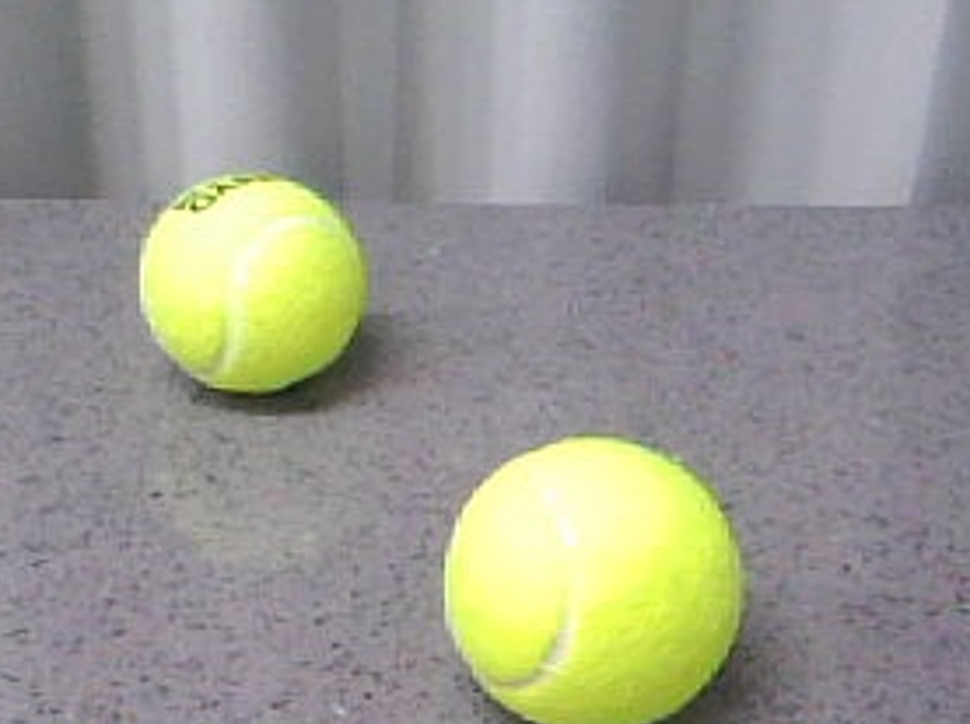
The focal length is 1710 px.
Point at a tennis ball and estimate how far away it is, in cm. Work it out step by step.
Location: (593, 557)
Opposite edges: (446, 585), (740, 585)
Apparent size = 740 - 446 = 294 px
True size ≈ 6.5 cm
Depth = focal length × true size / apparent size = 1710 × 6.5 / 294 = 37.8 cm
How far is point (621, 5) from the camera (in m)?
0.652
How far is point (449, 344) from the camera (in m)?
0.577
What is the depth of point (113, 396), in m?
0.543
